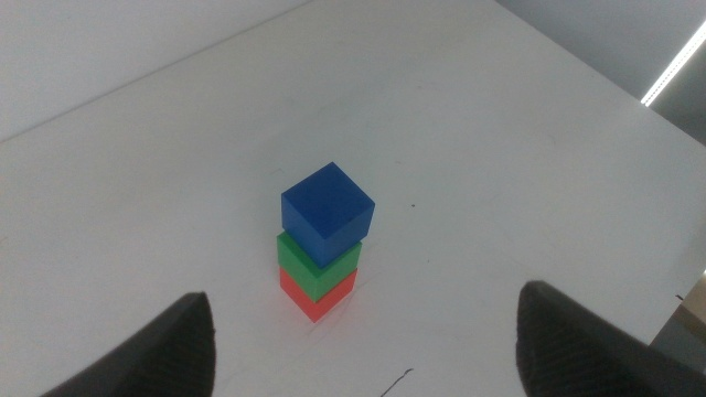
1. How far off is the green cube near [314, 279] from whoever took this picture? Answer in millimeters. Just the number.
393
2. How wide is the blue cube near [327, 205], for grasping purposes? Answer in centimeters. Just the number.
6.6
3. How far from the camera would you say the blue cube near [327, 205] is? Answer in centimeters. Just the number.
36.5
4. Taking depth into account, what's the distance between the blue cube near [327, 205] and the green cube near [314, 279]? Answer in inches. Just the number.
2.6
